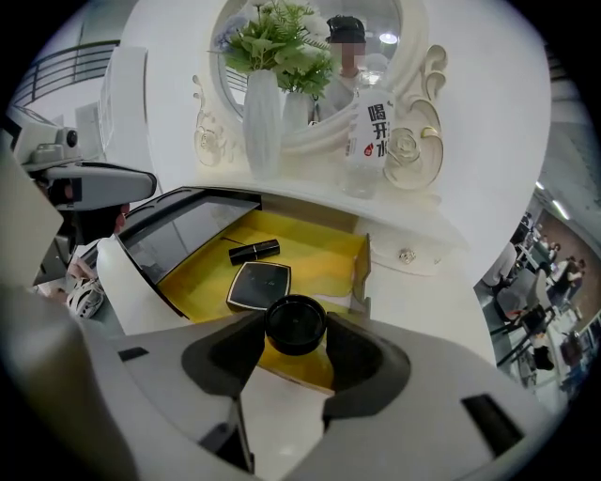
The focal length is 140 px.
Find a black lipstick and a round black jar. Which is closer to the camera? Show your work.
Black lipstick: pixel (254, 249), depth ≈ 20.0 cm
Round black jar: pixel (295, 322), depth ≈ 9.8 cm
Comparison: 9.8 < 20.0
Closer: round black jar
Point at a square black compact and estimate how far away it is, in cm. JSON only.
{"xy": [259, 285], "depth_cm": 15.2}
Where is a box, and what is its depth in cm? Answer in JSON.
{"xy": [318, 246], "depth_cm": 23.7}
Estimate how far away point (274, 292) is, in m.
0.147
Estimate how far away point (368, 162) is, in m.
0.169
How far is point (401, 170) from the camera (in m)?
0.216
